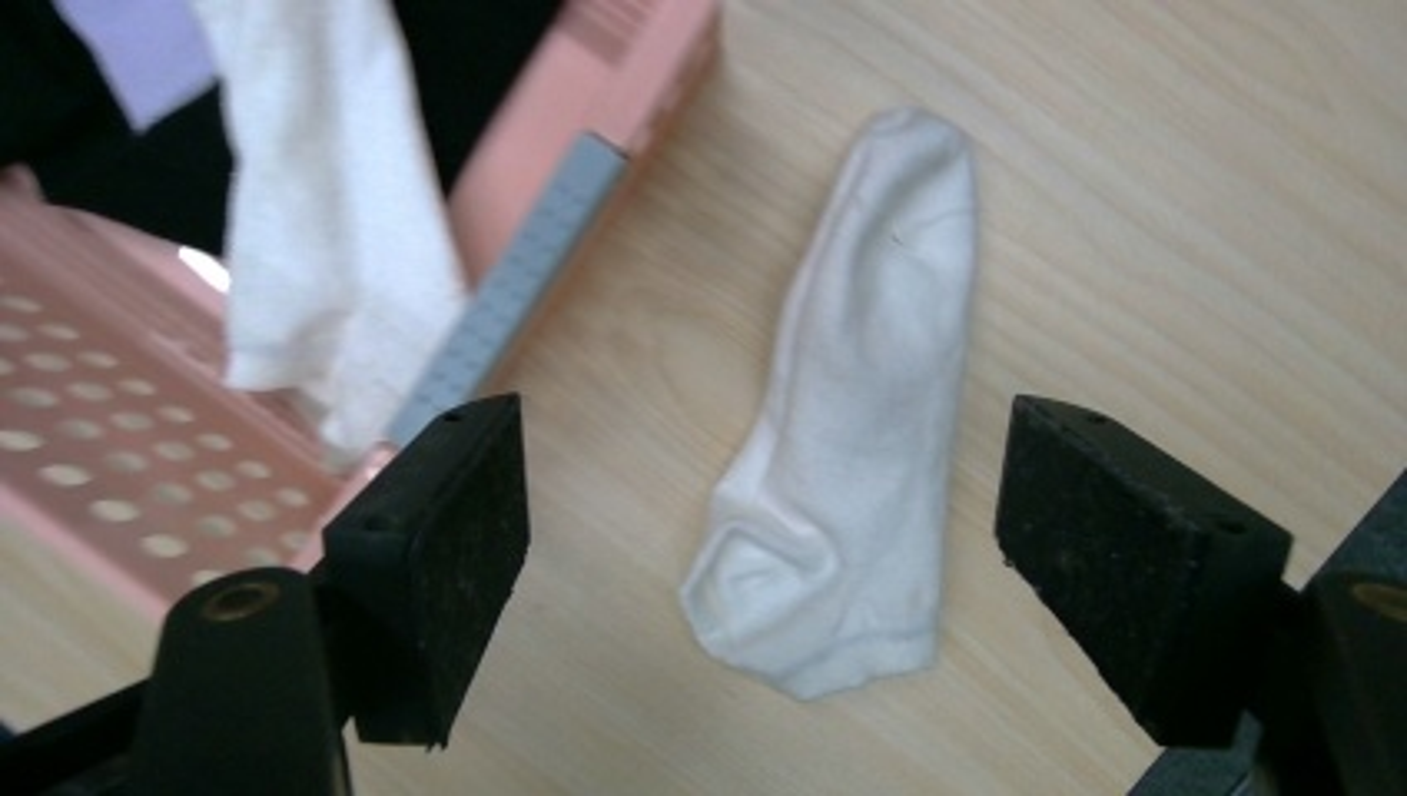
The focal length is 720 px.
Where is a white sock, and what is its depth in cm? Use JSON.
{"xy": [808, 595], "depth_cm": 23.4}
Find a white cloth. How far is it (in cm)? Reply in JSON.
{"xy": [350, 296], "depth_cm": 21.3}
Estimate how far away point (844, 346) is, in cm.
22.7
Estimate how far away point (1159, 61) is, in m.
0.215
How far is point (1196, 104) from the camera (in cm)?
21.5
